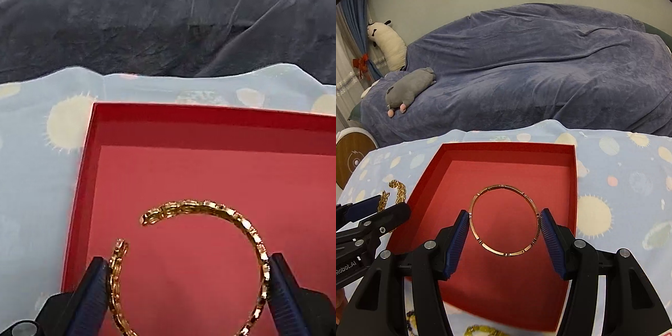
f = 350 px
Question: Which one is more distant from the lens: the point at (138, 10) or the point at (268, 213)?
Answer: point at (138, 10)

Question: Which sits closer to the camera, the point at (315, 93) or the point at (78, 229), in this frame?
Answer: point at (78, 229)

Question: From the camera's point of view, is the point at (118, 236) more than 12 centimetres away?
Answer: Yes

